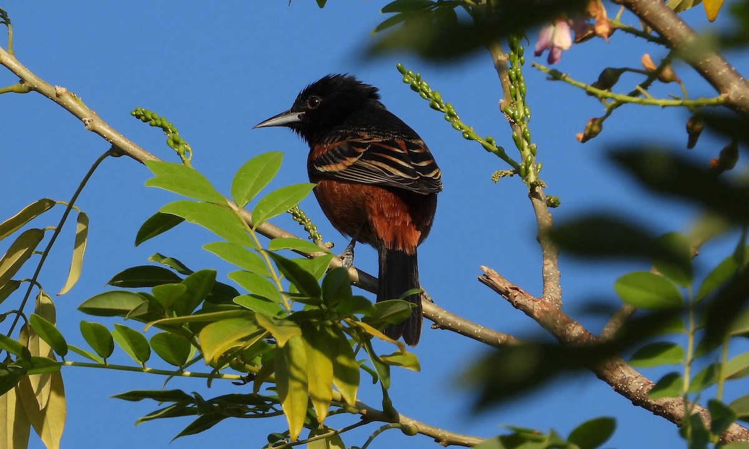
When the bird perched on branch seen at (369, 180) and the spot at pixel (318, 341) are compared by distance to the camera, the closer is the spot at pixel (318, 341).
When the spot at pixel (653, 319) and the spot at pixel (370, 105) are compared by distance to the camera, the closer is the spot at pixel (653, 319).
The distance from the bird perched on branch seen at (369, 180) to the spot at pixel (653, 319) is thirty-three centimetres.
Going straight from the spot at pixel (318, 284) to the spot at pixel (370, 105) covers thirty-nine centimetres.
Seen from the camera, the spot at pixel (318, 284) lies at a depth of thirty-one centimetres.
